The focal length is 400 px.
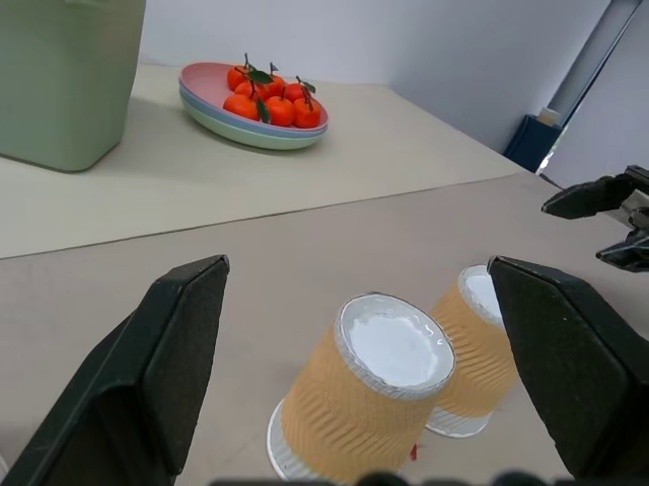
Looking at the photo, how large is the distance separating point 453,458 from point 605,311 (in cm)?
17.9

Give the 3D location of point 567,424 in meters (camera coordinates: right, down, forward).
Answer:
(0.044, 0.033, 0.072)

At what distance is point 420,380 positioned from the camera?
0.513ft

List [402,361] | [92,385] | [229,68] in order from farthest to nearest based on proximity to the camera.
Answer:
[229,68], [402,361], [92,385]

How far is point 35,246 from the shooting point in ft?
0.821

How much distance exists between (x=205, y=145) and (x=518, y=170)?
1.804 ft

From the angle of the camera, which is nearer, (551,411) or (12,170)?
(551,411)

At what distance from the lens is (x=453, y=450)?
8.64 inches

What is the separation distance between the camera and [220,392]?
211 mm

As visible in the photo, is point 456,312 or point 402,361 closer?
point 402,361

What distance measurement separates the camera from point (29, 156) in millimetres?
318

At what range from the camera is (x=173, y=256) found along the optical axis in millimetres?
281

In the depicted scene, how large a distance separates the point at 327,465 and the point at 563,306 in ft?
0.472

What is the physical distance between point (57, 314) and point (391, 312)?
0.180m

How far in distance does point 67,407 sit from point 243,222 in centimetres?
29.0

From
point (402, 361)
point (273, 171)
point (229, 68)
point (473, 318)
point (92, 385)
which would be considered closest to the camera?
point (92, 385)

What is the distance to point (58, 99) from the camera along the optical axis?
29.4cm

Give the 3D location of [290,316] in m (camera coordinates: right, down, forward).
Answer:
(-0.024, 0.047, 0.268)

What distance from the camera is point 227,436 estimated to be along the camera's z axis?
0.193 metres

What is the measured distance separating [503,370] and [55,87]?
355 mm

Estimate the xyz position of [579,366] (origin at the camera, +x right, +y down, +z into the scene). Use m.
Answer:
(0.044, 0.021, 0.069)

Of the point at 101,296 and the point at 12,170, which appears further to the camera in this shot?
the point at 12,170

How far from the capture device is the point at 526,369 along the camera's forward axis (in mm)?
86
